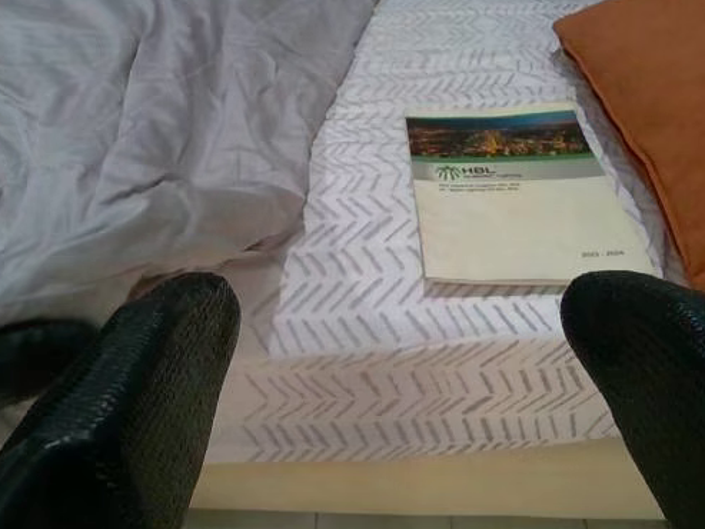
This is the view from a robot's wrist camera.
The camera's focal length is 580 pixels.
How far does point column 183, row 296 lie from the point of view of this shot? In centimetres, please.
8.6 centimetres
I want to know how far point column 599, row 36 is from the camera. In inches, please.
25.7 inches
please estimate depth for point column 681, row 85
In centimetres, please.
53.1 centimetres
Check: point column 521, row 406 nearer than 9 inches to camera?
no
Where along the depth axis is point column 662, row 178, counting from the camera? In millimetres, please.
495 millimetres
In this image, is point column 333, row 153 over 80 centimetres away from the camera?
no
